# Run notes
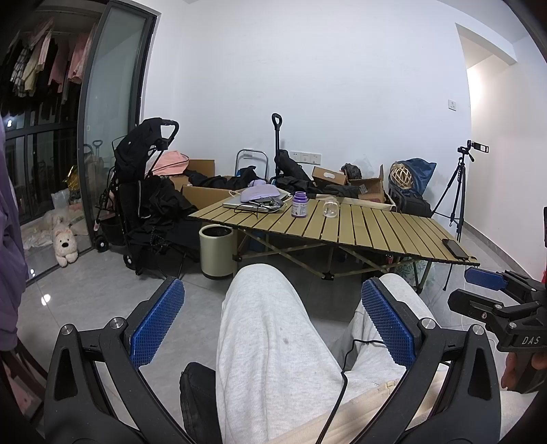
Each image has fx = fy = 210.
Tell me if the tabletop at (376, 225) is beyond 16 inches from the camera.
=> Yes
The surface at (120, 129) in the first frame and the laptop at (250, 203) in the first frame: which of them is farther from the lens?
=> The surface at (120, 129) in the first frame
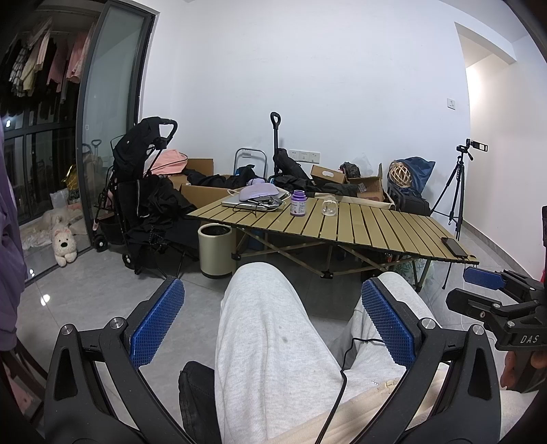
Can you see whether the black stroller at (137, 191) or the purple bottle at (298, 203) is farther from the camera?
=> The black stroller
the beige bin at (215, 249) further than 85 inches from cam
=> No
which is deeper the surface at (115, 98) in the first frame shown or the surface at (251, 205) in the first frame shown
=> The surface at (115, 98) in the first frame shown
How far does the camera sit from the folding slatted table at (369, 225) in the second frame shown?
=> Approx. 30.6 inches
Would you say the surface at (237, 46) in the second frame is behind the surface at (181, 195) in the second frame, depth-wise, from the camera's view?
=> Yes
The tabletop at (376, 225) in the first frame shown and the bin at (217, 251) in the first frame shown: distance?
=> Approx. 32.0 inches
